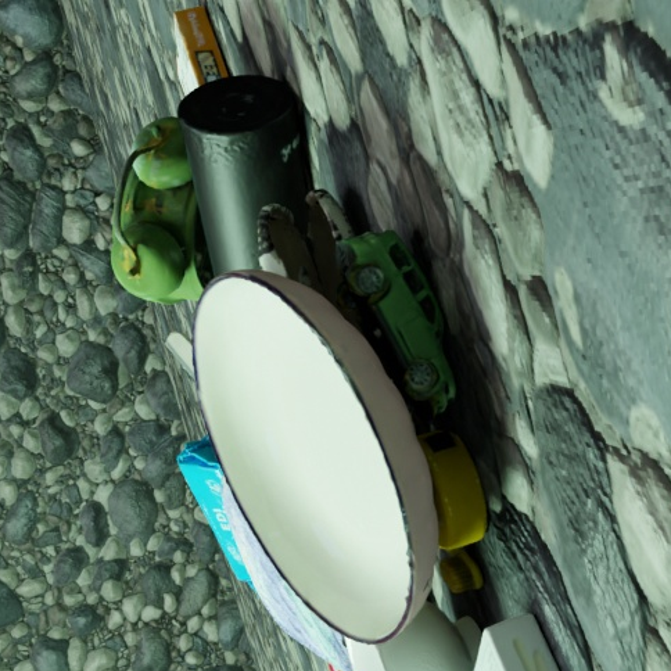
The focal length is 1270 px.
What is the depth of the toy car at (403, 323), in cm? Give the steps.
Edge pixels: (350, 235), (445, 410)
Physical span ≈ 9.1 cm
Apparent span = √((445 - 350)² + (410 - 235)²) = 199 px
Distance from the camera = focal length · physical span / apparent span = 1270 · 9.1 / 199 = 58.1 cm
